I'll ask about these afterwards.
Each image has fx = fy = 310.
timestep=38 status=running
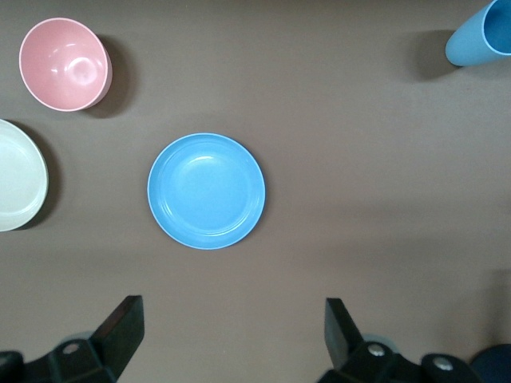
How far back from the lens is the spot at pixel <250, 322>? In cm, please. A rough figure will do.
around 57cm
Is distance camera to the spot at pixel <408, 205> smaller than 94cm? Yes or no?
yes
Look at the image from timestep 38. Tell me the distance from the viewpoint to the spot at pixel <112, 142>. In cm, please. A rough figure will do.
around 53cm
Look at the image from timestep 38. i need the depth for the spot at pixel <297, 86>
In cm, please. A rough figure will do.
around 51cm
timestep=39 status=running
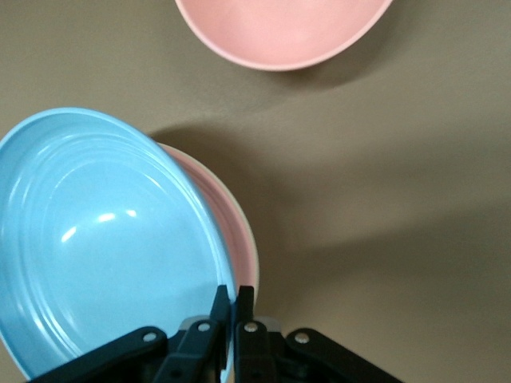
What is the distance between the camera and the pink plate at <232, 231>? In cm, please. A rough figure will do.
around 24cm
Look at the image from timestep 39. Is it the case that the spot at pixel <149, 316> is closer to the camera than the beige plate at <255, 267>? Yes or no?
yes
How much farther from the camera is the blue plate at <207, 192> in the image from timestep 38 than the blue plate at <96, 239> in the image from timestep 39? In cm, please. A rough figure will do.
36cm
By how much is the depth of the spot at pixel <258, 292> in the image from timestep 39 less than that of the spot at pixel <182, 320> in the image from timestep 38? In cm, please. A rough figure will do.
32cm
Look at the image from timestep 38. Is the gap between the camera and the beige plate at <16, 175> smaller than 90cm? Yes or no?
yes
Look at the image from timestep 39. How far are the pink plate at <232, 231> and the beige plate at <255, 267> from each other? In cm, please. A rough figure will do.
around 3cm
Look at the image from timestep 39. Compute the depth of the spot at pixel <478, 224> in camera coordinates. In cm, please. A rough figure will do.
around 22cm
